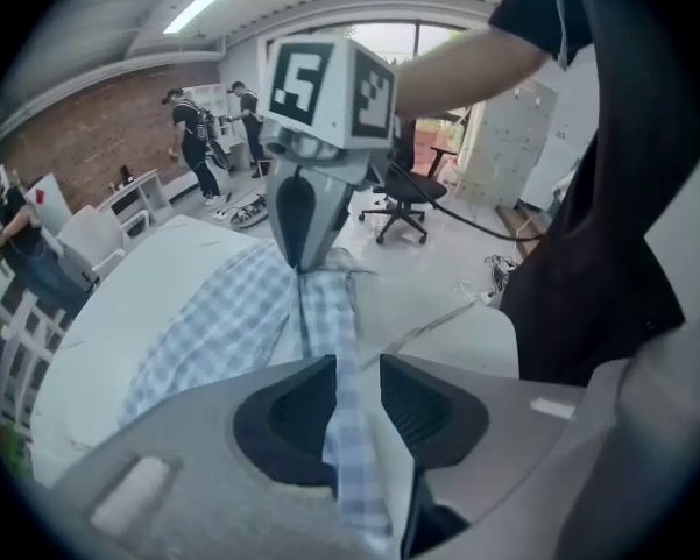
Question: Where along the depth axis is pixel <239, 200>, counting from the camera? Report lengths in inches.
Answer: 79.6 inches

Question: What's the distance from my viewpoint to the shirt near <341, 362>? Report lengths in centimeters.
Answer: 14.4 centimeters

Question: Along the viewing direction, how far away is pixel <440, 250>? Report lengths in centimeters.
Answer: 136.7 centimeters

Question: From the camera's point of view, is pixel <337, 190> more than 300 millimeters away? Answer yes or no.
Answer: No

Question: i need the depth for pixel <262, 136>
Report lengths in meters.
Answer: 0.105 meters

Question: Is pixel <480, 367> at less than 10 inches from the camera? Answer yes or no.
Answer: Yes

